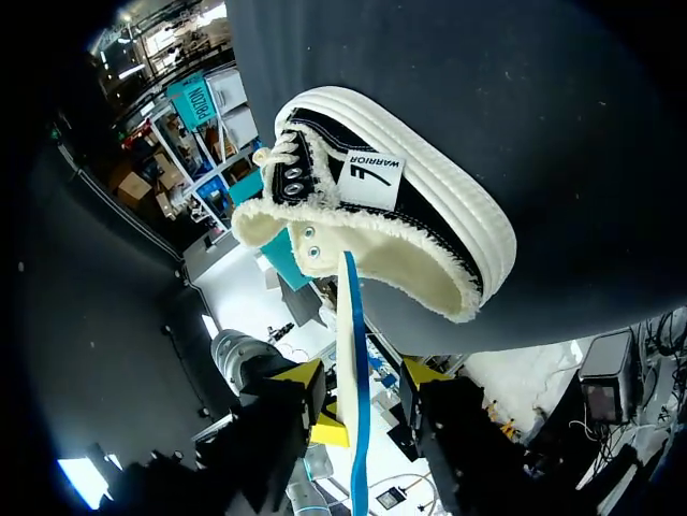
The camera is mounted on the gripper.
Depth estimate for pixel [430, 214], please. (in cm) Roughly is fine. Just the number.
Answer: 11
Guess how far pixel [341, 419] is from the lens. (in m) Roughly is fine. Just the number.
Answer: 0.14
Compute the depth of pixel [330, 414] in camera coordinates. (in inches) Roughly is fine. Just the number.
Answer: 6
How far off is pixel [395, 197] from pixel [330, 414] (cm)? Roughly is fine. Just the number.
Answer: 16
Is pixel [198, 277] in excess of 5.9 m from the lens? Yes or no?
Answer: no
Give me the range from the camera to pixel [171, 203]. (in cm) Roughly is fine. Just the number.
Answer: 168
